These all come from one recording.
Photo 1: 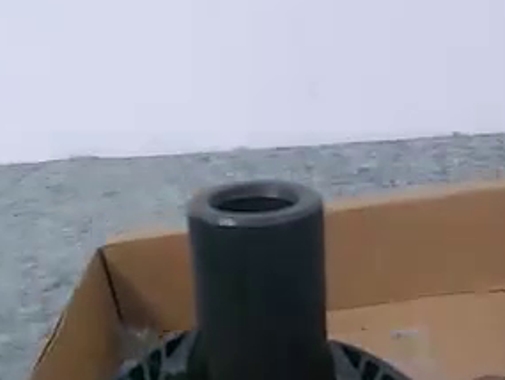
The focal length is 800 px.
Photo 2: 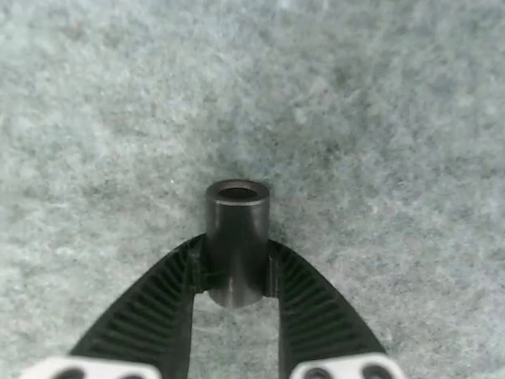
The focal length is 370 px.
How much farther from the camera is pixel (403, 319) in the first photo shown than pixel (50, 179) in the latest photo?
15.3 centimeters
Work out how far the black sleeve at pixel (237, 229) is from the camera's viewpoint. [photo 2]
10.3 centimeters
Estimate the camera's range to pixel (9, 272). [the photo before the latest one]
37.2 centimeters
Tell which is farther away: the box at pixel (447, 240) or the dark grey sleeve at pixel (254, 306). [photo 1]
the box
